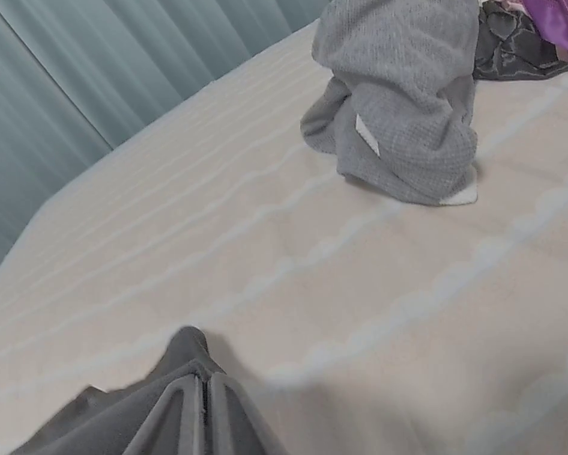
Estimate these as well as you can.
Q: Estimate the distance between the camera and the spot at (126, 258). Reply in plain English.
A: Relative to the camera, the spot at (126, 258) sits at a depth of 360 mm.
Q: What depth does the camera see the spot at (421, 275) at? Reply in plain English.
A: The z-distance from the camera to the spot at (421, 275) is 185 mm.
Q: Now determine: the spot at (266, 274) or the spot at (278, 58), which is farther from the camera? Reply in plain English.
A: Of the spot at (266, 274) and the spot at (278, 58), the camera is farther from the spot at (278, 58).
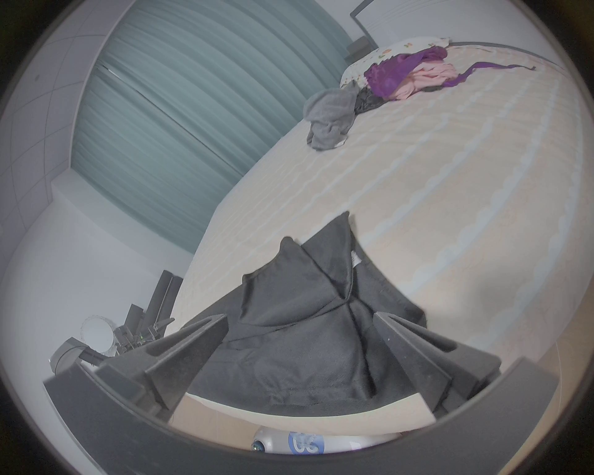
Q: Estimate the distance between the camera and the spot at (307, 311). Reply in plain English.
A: Relative to the camera, the spot at (307, 311) sits at a depth of 177 mm.
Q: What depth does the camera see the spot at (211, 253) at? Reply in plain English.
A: The z-distance from the camera to the spot at (211, 253) is 663 mm.
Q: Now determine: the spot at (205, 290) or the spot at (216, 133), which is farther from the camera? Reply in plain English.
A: Of the spot at (205, 290) and the spot at (216, 133), the camera is farther from the spot at (216, 133).
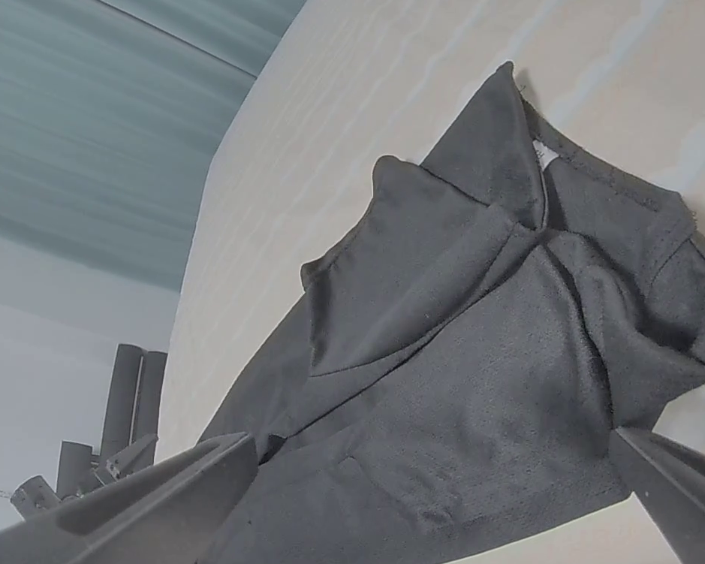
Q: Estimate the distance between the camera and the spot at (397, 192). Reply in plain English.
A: Relative to the camera, the spot at (397, 192) sits at a depth of 258 mm.
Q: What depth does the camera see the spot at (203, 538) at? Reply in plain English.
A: The z-distance from the camera to the spot at (203, 538) is 77 mm.
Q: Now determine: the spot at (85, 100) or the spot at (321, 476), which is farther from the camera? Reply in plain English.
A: Of the spot at (85, 100) and the spot at (321, 476), the camera is farther from the spot at (85, 100).
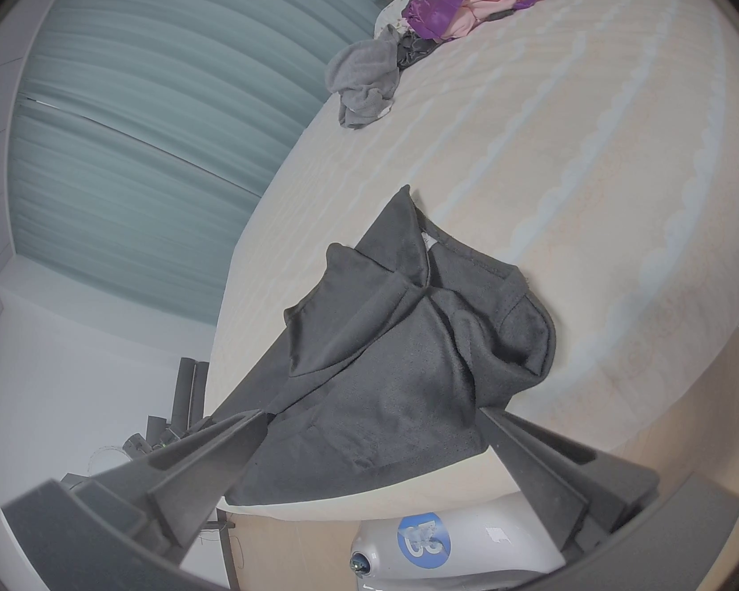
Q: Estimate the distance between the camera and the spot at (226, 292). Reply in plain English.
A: Relative to the camera, the spot at (226, 292) sits at a depth of 1066 mm.
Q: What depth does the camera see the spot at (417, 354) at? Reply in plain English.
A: The z-distance from the camera to the spot at (417, 354) is 151 mm.
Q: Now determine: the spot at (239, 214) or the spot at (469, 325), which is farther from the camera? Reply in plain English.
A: Of the spot at (239, 214) and the spot at (469, 325), the camera is farther from the spot at (239, 214).
